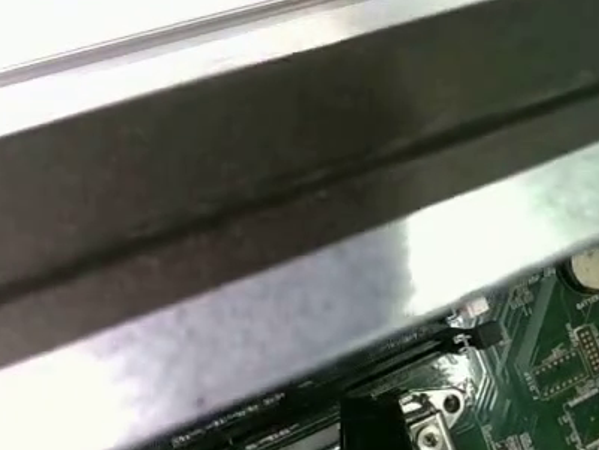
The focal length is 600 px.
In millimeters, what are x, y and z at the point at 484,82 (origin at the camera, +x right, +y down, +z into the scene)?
(12, -9, 38)

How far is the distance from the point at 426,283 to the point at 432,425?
0.530ft

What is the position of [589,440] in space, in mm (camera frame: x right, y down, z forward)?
(97, 72, 197)

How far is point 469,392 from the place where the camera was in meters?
0.191

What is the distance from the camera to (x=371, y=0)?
22.6cm

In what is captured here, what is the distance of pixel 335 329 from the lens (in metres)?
0.036

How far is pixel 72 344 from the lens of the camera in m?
0.032

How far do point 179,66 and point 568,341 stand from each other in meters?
0.166

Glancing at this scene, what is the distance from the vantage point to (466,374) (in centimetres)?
19.2

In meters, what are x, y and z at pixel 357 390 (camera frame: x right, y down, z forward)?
(0.018, 0.051, 0.184)

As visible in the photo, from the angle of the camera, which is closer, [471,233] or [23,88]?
[471,233]

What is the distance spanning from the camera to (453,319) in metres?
0.182

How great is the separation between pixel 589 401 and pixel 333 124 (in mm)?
201

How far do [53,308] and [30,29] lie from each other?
0.201 meters

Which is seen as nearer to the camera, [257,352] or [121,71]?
[257,352]

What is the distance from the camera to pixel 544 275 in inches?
7.79

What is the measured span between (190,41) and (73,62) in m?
0.040

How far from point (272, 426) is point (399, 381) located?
0.041m

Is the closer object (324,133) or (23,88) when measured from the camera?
(324,133)

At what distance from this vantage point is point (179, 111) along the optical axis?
0.033 metres

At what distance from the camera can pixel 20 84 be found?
0.657ft
